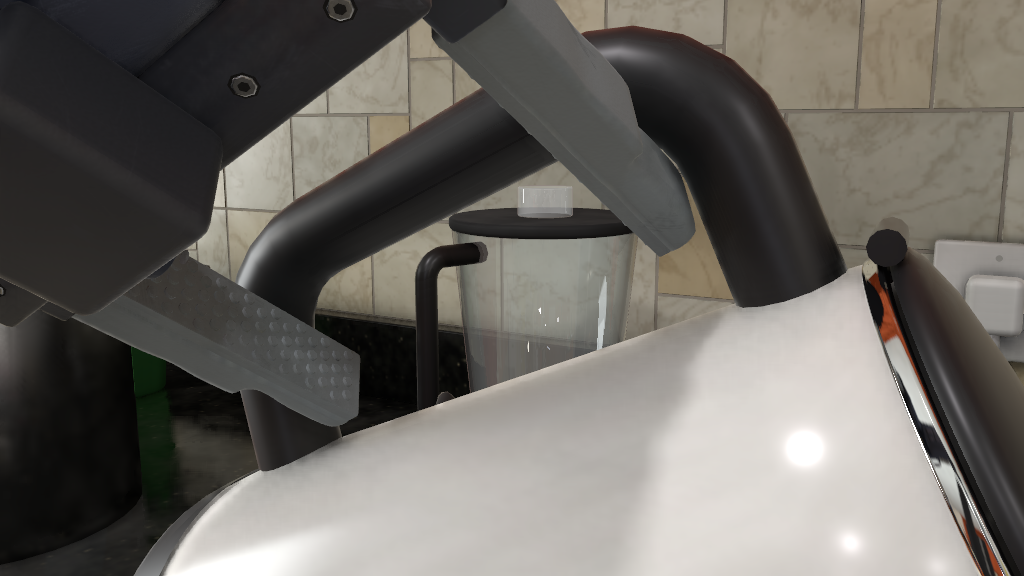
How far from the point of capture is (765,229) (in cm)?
18.3

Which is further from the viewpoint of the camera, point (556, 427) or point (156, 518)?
point (156, 518)

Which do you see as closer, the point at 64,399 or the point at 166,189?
the point at 166,189

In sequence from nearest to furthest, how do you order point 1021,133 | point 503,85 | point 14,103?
point 14,103 → point 503,85 → point 1021,133

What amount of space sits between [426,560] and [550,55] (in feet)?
0.33

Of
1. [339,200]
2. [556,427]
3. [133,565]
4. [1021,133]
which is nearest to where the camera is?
[556,427]

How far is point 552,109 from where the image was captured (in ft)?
0.53

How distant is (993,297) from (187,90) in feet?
2.02

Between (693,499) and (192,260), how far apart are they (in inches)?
5.07

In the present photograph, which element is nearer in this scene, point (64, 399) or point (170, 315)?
point (170, 315)

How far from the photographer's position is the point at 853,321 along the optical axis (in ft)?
0.54

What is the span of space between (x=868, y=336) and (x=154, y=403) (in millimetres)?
868

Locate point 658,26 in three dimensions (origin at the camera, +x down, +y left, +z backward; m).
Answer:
(-0.213, -0.119, -0.742)

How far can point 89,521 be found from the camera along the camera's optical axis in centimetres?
61.7

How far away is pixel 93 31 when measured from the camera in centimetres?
12.8

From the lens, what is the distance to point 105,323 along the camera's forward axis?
0.20m

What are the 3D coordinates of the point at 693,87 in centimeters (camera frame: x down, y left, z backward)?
(-4.1, -3.7, -18.5)

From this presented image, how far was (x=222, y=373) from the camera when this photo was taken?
8.53 inches

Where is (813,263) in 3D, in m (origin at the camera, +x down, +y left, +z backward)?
(-0.005, -0.061, -0.183)

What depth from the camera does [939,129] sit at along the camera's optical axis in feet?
2.14

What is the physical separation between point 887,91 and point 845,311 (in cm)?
56.1

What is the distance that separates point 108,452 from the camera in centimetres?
63.0

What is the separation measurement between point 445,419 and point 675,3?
597 mm
